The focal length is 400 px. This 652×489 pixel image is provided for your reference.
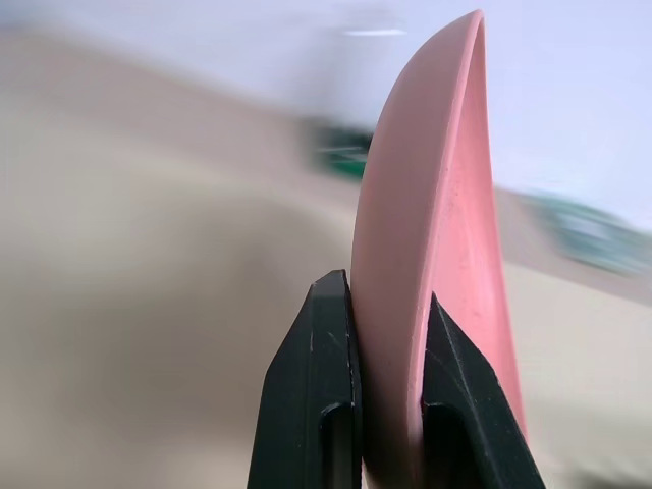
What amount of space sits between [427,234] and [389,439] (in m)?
0.03

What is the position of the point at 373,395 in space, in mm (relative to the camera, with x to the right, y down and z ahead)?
(7, 24, 64)

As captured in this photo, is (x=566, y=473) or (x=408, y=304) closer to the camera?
(x=408, y=304)

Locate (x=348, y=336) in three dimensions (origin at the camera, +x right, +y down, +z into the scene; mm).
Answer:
(4, 15, 67)

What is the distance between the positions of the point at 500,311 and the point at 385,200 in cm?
20.0

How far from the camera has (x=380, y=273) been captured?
0.220ft

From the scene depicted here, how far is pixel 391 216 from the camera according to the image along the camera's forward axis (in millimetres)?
68

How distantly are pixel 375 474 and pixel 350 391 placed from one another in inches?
0.71

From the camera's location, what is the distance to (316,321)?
7.0 cm

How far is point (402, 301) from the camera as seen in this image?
6.2 centimetres

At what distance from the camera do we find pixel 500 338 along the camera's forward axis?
0.769ft

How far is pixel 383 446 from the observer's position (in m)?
0.06

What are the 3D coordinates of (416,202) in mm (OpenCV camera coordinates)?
(14, -7, 64)

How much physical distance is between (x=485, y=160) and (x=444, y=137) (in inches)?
6.17

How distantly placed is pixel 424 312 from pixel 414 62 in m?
0.05

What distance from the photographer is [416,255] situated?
0.06 m

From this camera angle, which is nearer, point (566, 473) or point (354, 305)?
point (354, 305)

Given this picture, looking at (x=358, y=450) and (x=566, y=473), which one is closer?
(x=358, y=450)

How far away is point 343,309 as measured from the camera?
0.236 ft

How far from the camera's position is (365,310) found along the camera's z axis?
69 millimetres
